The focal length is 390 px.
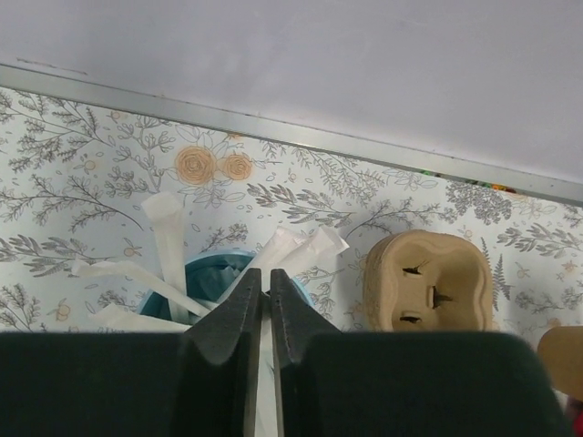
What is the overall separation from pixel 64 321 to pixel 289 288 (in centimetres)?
29.6

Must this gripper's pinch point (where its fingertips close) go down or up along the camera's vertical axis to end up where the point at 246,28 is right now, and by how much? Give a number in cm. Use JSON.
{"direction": "up", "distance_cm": 15.3}

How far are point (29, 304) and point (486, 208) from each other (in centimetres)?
46.6

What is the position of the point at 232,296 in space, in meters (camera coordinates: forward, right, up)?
(0.111, -0.017, -0.022)

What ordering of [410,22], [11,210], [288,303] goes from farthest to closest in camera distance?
[11,210] > [410,22] > [288,303]

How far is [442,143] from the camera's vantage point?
419 millimetres

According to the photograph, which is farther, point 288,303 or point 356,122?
point 356,122

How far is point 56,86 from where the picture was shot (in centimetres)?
36.4

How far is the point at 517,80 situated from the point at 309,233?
0.698 ft

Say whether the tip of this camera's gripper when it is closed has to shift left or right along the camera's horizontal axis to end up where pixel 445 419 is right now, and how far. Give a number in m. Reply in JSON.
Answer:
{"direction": "right", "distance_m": 0.021}

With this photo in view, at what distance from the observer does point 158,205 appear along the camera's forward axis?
16.1 centimetres

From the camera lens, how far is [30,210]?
1.110 ft

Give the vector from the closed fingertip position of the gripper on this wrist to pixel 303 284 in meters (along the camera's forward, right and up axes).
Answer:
(0.233, 0.021, -0.044)

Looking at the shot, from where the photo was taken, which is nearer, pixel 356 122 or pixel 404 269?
pixel 404 269

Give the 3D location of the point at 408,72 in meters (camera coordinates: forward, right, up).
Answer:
(0.303, 0.089, 0.111)

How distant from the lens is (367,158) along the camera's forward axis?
16.71 inches

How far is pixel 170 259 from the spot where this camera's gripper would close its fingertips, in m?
0.06

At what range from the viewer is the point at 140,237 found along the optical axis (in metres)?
0.35

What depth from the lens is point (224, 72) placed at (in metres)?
0.33

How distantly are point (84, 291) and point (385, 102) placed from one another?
316mm

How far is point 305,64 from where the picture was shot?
30.8 centimetres

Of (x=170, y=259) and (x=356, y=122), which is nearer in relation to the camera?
(x=170, y=259)

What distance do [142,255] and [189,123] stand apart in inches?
5.46

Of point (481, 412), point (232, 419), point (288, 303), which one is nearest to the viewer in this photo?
point (481, 412)

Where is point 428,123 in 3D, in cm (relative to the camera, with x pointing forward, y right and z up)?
(38.0, 13.0, 9.1)

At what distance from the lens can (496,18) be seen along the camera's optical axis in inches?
9.46

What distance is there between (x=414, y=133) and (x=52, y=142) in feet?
1.16
